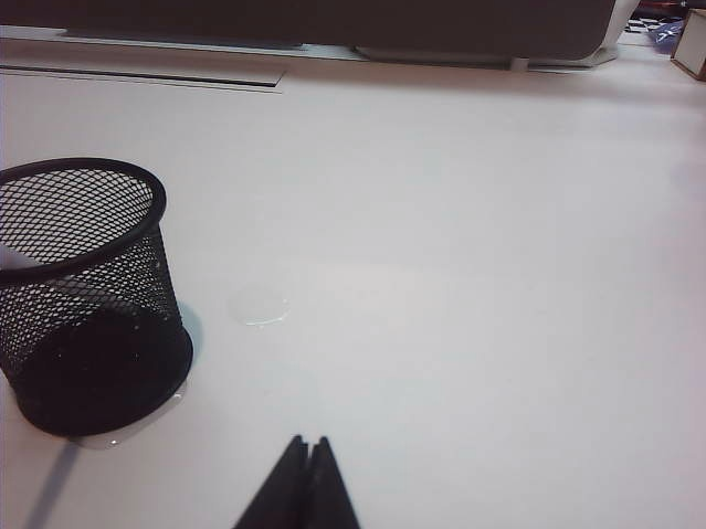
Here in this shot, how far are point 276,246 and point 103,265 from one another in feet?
0.56

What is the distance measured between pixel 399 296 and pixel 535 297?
8.8 centimetres

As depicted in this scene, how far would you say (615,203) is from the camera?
0.42m

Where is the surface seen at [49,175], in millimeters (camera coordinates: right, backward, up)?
(-141, -236, 42)

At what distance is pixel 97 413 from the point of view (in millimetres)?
231

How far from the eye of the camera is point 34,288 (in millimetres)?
190

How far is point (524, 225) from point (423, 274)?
0.351 ft

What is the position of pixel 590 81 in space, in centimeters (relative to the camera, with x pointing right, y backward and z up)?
(32.5, -68.7, 25.1)

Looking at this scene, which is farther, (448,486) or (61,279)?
(448,486)

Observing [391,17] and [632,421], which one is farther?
[391,17]

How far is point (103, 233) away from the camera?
24.5 centimetres

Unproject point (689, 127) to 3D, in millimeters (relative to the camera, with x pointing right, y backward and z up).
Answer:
(383, -568, 156)

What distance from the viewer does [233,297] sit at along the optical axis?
0.31m

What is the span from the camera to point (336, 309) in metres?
0.31

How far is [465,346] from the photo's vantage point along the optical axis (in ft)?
0.94

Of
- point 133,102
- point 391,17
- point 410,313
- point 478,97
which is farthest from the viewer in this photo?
point 391,17

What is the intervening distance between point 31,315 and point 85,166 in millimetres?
75

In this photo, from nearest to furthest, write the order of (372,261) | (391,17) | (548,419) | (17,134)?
1. (548,419)
2. (372,261)
3. (17,134)
4. (391,17)

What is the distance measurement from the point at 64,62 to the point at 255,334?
58.9 cm

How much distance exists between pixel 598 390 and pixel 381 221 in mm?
192

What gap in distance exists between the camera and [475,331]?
295 millimetres

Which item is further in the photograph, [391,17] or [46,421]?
[391,17]

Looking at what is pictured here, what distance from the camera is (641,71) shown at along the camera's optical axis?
28.94 inches
